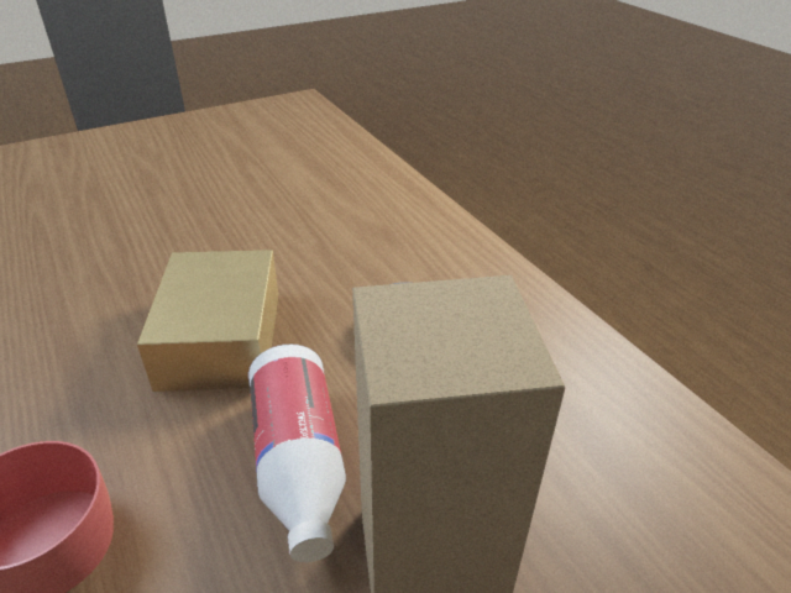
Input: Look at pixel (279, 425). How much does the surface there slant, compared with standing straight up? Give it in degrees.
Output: 71
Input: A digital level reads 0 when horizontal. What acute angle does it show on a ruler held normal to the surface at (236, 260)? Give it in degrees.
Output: 90
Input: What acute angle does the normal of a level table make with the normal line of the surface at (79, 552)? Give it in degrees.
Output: 87
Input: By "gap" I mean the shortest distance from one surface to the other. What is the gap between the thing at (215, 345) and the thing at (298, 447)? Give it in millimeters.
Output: 17
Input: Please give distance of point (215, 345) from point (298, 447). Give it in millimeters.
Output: 148
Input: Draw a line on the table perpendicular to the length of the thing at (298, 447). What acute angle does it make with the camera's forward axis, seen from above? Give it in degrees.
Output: 77
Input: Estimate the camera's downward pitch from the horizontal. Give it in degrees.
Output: 38
